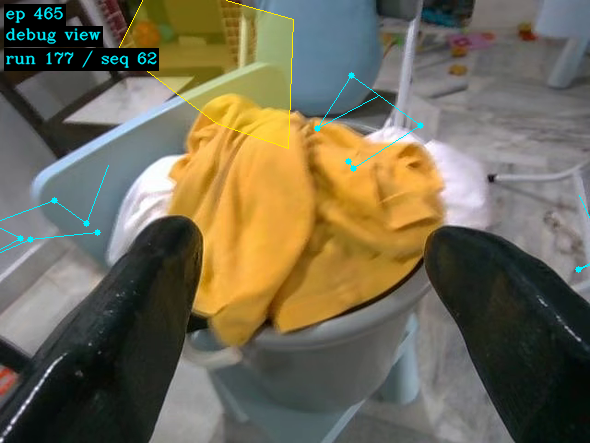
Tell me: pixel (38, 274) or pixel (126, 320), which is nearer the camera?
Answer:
Pixel (126, 320).
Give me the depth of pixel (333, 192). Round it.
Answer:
Around 31 centimetres.
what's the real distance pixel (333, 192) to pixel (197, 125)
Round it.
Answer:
Around 21 centimetres.
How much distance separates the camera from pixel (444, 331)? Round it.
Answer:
Around 92 centimetres.
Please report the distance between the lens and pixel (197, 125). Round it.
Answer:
Around 44 centimetres.
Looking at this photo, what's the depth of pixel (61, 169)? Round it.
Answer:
Around 42 centimetres.
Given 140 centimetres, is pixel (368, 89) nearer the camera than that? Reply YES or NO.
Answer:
YES.
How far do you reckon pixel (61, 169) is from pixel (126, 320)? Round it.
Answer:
Around 43 centimetres.
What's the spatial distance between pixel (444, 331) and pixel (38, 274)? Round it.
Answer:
Around 119 centimetres.
